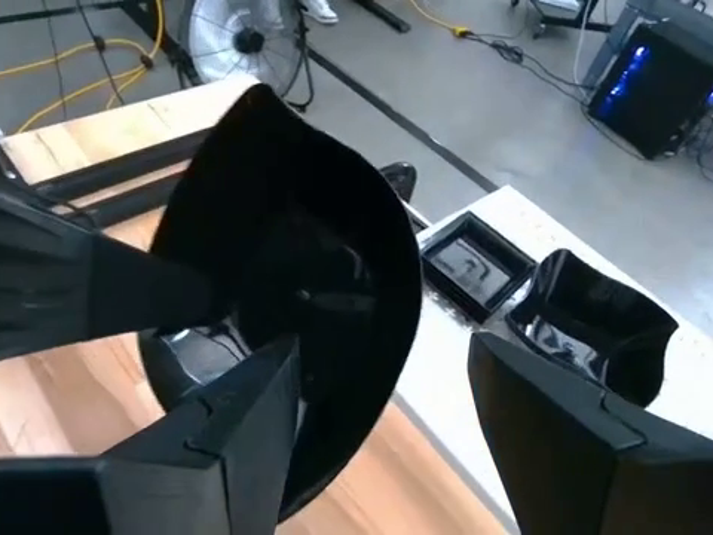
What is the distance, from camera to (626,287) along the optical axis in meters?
0.312

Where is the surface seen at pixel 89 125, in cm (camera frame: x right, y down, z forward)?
(-32.7, -17.4, 58.3)

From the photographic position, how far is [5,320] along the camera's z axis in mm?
107

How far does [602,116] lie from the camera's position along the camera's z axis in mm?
2681

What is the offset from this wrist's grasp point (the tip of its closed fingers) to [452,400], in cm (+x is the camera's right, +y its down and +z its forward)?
(4.7, 5.8, 17.1)

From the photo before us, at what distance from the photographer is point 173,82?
2206 millimetres

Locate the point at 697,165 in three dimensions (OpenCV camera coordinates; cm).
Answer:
(181.3, -54.1, 259.4)

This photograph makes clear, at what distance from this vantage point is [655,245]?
210.7 cm

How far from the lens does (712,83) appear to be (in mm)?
2206

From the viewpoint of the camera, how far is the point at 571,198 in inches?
87.48

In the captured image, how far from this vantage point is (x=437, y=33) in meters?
3.061

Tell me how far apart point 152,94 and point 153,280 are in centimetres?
229.4

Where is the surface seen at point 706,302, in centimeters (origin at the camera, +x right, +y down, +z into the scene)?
(138.8, 13.9, 193.3)

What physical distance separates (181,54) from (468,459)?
1.907 metres

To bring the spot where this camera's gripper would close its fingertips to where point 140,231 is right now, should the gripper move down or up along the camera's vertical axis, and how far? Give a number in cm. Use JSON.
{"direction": "up", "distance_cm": 5.7}

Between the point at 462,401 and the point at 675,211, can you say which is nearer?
the point at 462,401

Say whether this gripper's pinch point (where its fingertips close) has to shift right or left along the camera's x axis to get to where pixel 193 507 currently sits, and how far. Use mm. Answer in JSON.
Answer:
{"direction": "left", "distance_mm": 25}

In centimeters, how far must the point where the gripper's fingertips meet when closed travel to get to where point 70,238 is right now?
8.2

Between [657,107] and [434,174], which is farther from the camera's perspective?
[657,107]

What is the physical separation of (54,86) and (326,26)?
4.985ft

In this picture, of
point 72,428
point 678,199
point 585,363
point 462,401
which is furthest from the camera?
point 678,199

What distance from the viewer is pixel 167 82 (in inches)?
86.75

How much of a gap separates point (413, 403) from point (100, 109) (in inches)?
85.93

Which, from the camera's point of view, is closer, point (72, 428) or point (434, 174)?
point (72, 428)

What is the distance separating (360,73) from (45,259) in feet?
8.761

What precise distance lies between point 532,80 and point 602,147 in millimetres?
633

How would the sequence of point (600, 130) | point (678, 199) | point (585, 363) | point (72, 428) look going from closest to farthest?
point (585, 363) → point (72, 428) → point (678, 199) → point (600, 130)
